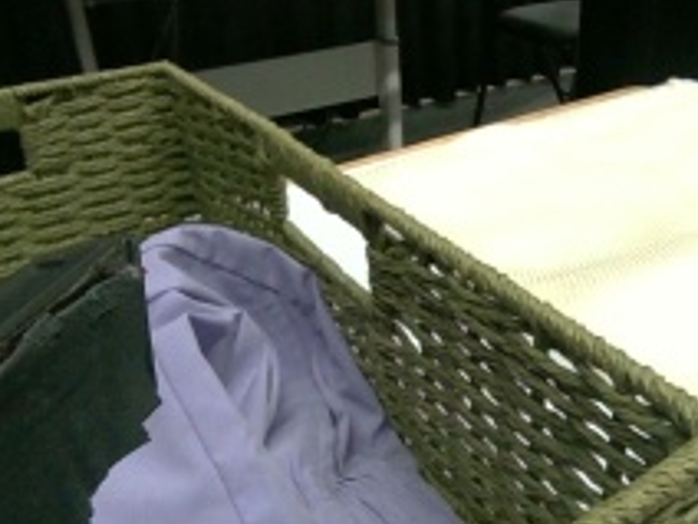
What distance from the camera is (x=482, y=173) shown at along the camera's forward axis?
20.69 inches

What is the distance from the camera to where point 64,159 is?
16.65 inches

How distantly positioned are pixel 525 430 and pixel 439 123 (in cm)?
241.1

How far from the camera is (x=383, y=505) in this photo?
239mm

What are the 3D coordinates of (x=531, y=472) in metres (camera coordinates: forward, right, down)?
(0.209, 0.055, 0.063)

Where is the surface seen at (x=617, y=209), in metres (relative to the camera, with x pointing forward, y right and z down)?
(0.459, 0.179, -0.035)

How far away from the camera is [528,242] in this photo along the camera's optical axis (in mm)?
431

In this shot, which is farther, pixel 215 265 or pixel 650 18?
pixel 650 18

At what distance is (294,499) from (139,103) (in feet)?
0.961

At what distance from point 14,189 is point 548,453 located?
0.340 meters

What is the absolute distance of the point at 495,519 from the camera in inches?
9.42

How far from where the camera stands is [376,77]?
2017 mm

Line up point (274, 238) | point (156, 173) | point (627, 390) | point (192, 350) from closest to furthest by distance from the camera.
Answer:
point (627, 390)
point (192, 350)
point (274, 238)
point (156, 173)

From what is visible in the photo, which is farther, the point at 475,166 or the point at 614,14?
the point at 614,14

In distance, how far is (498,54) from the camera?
273.1cm

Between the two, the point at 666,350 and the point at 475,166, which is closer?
the point at 666,350

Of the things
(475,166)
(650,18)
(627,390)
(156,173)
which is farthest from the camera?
(650,18)

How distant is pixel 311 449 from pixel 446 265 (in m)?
0.084

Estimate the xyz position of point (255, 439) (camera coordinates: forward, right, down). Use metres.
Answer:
(0.211, -0.026, 0.051)

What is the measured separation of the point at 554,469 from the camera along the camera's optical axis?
0.198 meters

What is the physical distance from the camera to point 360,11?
2.255 meters

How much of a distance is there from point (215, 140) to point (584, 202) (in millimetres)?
246

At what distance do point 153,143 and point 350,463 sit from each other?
0.253 metres
